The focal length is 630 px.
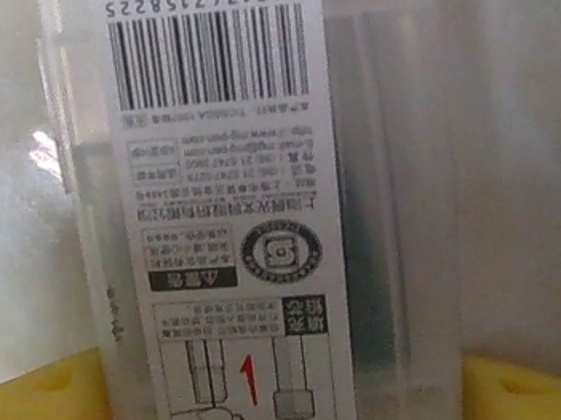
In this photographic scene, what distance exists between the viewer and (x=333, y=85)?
0.071 m

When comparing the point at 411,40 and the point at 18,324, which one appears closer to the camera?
the point at 411,40

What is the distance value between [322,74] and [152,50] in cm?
1.8

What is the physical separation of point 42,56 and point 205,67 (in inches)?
1.17

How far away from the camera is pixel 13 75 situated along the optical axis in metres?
0.085

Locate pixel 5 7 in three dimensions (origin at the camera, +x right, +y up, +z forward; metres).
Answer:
(-0.037, 0.027, 0.082)

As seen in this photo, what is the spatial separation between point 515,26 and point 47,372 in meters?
0.075

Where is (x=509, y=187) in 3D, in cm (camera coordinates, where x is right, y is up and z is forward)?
(3.1, 0.3, 8.6)

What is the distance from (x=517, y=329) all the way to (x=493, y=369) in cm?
1.0

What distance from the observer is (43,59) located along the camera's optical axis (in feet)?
0.273

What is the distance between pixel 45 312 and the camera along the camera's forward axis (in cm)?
9.6

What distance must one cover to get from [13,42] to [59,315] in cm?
4.1

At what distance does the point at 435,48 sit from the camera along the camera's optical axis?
3.12 inches

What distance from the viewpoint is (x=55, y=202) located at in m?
0.091

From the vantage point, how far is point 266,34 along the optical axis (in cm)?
6.5

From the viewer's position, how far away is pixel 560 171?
8.5 centimetres

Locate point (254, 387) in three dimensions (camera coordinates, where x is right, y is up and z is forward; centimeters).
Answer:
(-0.3, -2.1, 7.9)

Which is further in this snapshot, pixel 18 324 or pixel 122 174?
pixel 18 324

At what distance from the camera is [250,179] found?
2.76 inches
